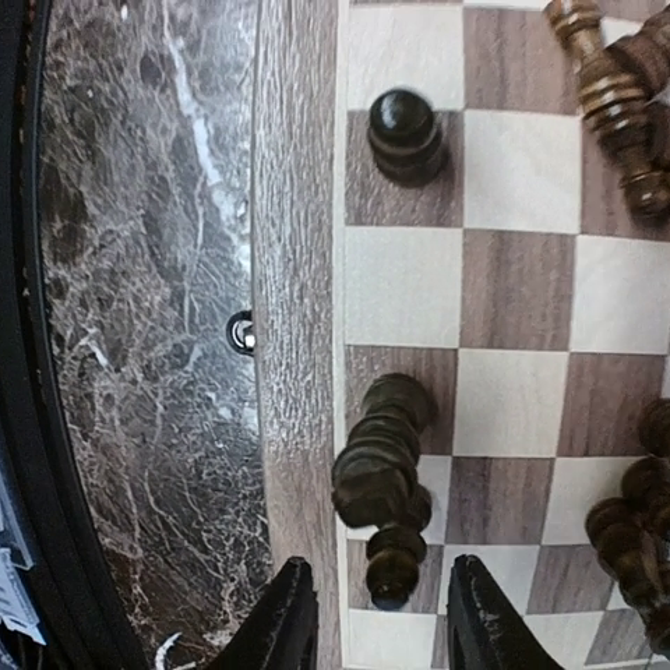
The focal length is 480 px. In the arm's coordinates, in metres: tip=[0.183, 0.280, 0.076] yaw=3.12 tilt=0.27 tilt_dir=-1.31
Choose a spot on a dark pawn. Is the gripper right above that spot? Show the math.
Dark pawn: pixel (408, 143)
Spot straight below the gripper: (383, 574)
Gap right in the picture: about 0.005 m
Gap up in the picture: about 0.087 m
Picture right, in the arm's axes = (cos(yaw), sin(yaw)) = (cos(3.12), sin(3.12)) = (-1.000, 0.022)
Picture up, in the arm's axes = (-sin(yaw), cos(yaw)) = (-0.022, -1.000)
Move = gap right * picture right + gap up * picture up = 0.005 * (-1.000, 0.022) + 0.087 * (-0.022, -1.000) = (-0.007, -0.087) m
New position = tip + move = (0.183, 0.280) + (-0.007, -0.087) = (0.176, 0.193) m
Distance to move = sqrt((-0.007)^2 + (-0.087)^2) = 0.087 m
Lined up (within 0.02 m)? 0.087 >= 0.02, so no
